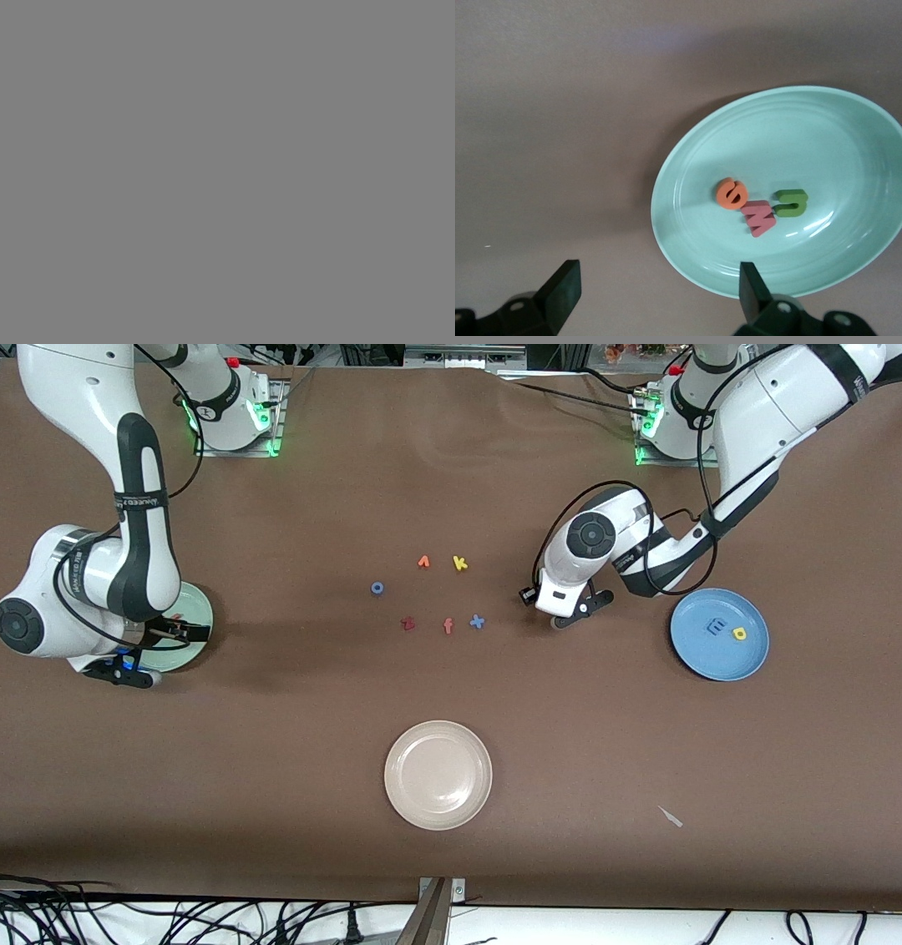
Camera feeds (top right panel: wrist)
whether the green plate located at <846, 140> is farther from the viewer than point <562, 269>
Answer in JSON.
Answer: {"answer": true}
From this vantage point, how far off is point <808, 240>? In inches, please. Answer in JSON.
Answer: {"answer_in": 9.7}
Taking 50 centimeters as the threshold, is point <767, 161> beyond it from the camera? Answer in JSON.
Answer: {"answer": false}
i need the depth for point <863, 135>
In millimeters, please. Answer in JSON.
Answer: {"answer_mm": 192}
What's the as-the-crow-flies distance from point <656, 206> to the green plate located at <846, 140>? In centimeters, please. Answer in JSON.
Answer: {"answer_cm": 15.0}
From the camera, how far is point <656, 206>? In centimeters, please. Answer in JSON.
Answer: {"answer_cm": 20.8}
